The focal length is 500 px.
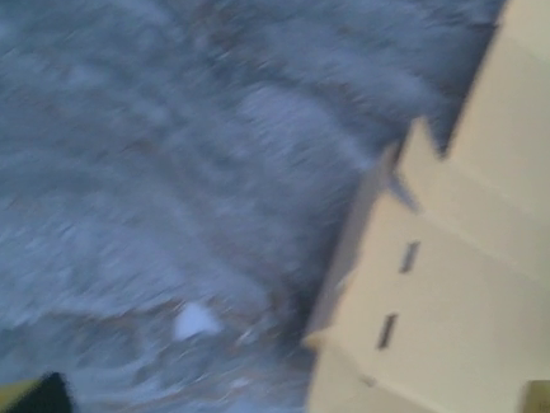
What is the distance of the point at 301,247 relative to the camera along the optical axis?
0.874 feet

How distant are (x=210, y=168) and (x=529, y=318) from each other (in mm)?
208

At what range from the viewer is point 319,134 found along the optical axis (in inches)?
11.16

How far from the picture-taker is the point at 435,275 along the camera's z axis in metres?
0.28

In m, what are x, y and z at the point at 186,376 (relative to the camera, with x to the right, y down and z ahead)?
(-0.042, 0.081, 0.236)

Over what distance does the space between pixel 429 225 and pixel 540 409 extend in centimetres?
21.0

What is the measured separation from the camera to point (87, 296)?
0.23 m

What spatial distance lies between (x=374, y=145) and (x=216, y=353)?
0.15 metres

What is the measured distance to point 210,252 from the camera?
25.2 centimetres

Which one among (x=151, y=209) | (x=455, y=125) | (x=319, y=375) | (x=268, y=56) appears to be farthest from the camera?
(x=455, y=125)

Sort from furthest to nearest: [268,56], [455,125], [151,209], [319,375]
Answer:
[455,125] > [268,56] > [151,209] > [319,375]

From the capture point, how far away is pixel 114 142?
0.817 feet

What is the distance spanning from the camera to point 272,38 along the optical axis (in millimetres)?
287

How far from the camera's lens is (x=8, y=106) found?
238 mm

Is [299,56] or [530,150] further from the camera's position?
[530,150]

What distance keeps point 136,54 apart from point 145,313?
5.22 inches

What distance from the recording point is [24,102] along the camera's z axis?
0.24 m

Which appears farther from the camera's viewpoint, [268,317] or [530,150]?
[530,150]

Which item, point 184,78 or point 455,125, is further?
point 455,125

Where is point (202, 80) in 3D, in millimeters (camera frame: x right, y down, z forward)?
(-39, -67, 269)

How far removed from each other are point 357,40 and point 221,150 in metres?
0.11

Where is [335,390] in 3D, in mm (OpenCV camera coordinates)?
(28, 85, 226)

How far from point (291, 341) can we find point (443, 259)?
4.00 inches
